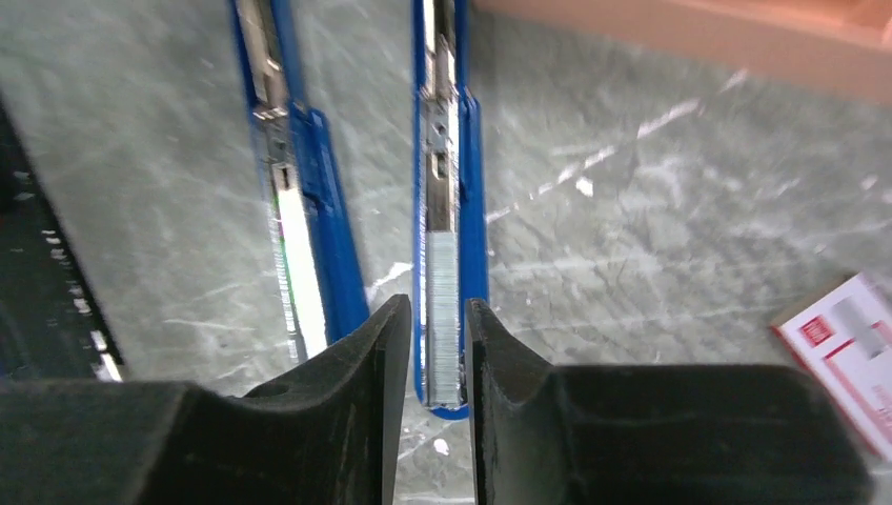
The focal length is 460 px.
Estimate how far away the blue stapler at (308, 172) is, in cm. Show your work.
Actual size ≈ 3.5 cm
Edge pixels: (261, 181), (336, 167)
Apparent size = √((336 − 261)² + (181 − 167)²) = 76 px
Depth = focal length × actual size ÷ apparent size = 460 × 3.5 ÷ 76 = 21.2 cm
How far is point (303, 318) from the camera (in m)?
0.203
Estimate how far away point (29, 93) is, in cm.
25.8
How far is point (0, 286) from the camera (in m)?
0.254
